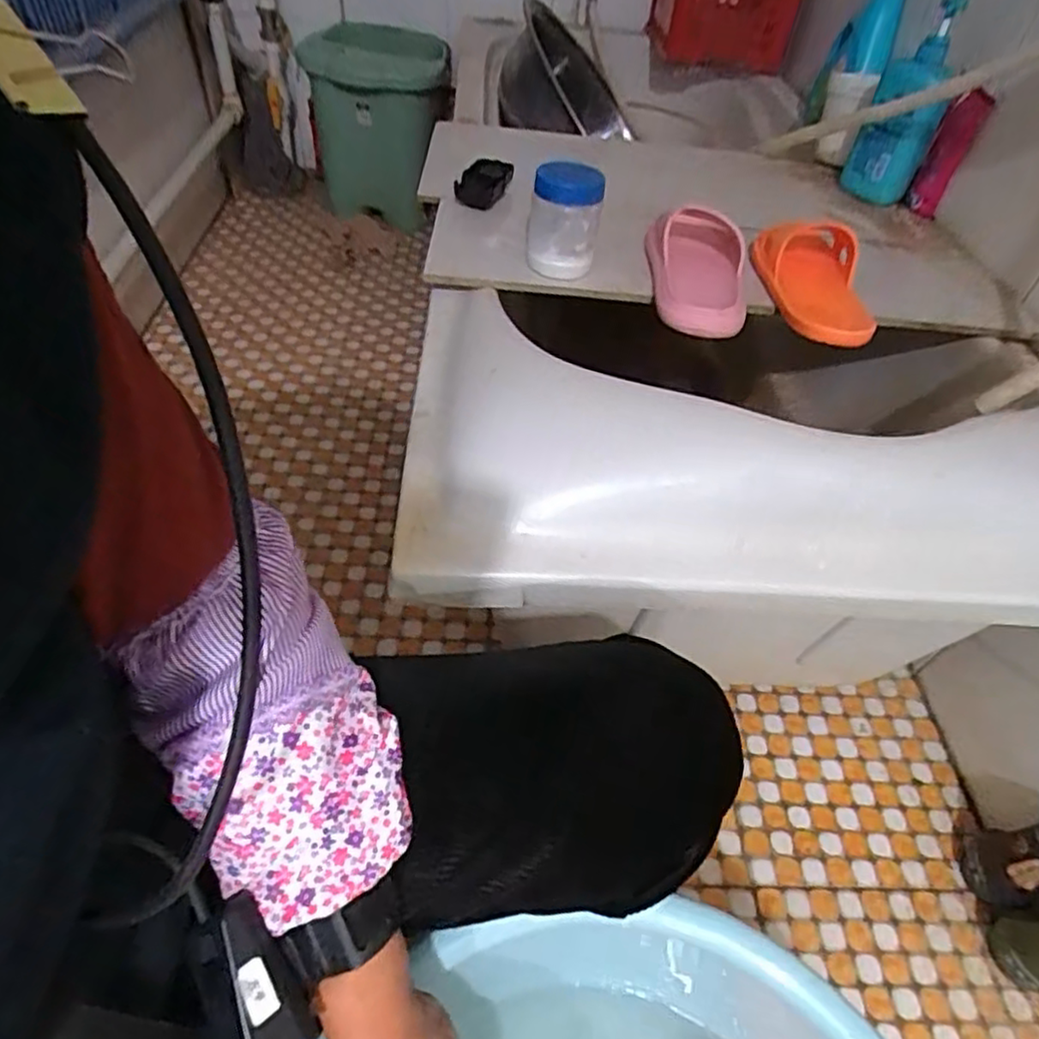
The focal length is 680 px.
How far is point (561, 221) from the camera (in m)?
0.715
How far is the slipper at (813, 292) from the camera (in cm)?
77.6
